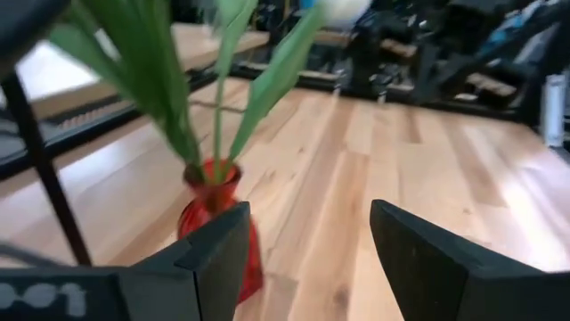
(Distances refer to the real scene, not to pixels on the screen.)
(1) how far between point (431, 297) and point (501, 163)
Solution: Around 49.3 centimeters.
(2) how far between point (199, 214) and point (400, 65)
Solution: Around 36.4 centimeters.
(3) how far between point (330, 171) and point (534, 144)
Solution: Around 41.8 centimeters.
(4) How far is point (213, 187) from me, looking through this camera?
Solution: Around 17.3 centimeters.
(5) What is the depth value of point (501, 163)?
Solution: Around 45.4 centimeters.
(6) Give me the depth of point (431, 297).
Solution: Around 7.0 centimeters.
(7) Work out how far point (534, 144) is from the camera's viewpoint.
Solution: Around 52.6 centimeters.
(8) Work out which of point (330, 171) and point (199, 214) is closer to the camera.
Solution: Point (199, 214).
